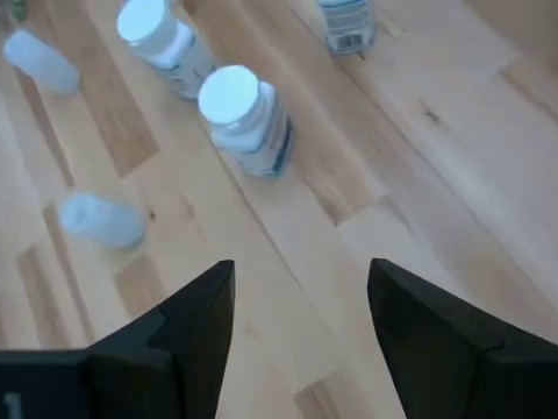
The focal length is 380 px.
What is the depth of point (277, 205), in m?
0.291
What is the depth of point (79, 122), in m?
0.375
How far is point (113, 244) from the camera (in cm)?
30.9
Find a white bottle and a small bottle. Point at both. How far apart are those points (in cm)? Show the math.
White bottle: pixel (243, 111), depth: about 22.3 cm
Small bottle: pixel (359, 25), depth: about 27.7 cm
Difference across the image: about 11.3 cm
Depth difference = 27.7 - 22.3 = 5.4 cm
Distance = sqrt(difference across the image^2 + depth difference^2) = sqrt(11.3^2 + 5.4^2) = 12.5 cm
